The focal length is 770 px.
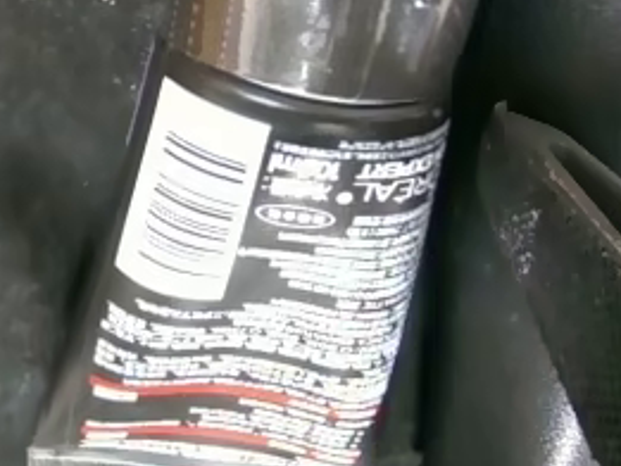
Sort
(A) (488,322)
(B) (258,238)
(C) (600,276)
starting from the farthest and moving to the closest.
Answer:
(A) (488,322) → (B) (258,238) → (C) (600,276)

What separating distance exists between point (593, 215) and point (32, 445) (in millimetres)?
120

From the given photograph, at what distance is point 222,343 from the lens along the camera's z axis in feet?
0.46

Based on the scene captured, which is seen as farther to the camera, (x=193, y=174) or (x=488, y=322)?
(x=488, y=322)

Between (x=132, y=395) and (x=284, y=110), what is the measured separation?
6.9cm

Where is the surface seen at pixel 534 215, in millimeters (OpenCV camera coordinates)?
(30, -3, 115)

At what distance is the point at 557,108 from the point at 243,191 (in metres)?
0.05

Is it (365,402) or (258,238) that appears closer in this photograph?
(258,238)

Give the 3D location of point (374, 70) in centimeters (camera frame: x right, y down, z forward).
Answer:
(0.8, -2.3, 10.9)

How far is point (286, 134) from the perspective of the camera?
112 mm

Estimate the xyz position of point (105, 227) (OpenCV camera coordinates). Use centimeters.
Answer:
(-4.1, -0.1, 15.2)

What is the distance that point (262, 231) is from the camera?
122mm

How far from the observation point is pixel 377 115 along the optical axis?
11.3cm

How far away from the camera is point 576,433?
0.469 feet

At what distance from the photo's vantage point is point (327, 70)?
0.354 feet

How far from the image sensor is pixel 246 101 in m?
0.11

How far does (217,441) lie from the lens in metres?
0.17

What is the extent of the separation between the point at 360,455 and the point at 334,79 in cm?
9.2

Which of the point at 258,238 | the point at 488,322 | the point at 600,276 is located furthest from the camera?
the point at 488,322

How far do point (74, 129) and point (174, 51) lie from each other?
3.9 cm

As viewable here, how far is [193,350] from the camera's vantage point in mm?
141

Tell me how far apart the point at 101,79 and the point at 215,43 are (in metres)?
0.04

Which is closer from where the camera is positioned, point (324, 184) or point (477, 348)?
point (324, 184)
